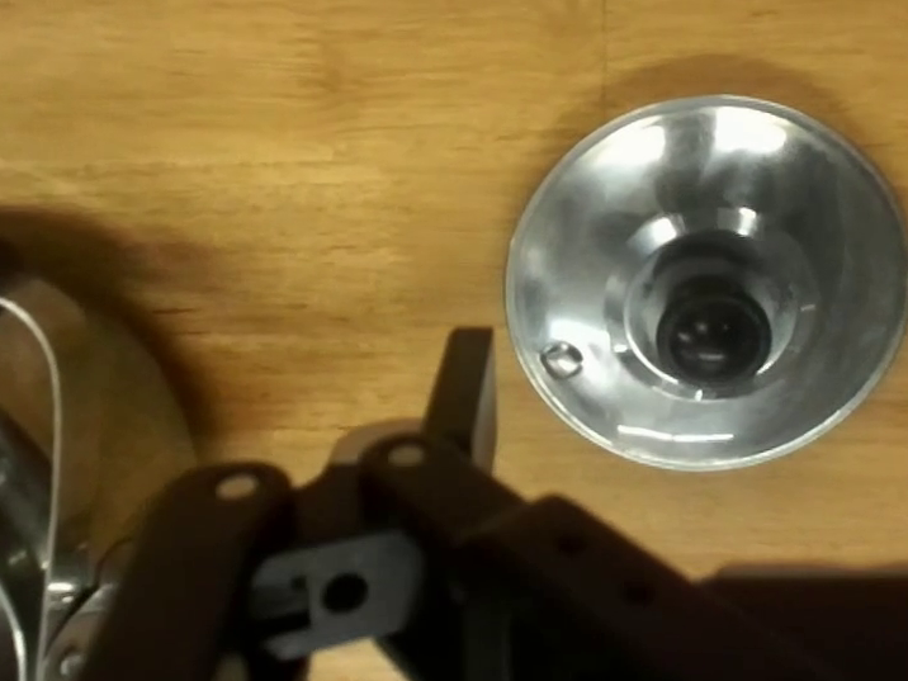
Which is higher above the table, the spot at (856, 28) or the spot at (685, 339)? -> The spot at (685, 339).
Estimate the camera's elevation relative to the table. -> 212 millimeters.
